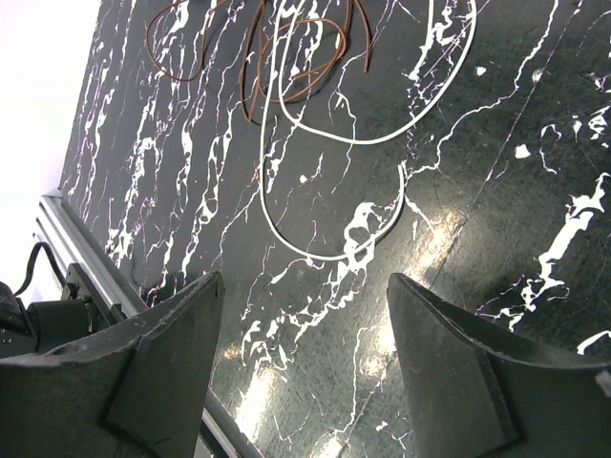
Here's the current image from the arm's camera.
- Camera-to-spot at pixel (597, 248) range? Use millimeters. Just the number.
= 157
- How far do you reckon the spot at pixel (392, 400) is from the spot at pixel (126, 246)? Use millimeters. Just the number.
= 348
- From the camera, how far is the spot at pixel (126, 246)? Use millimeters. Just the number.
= 429
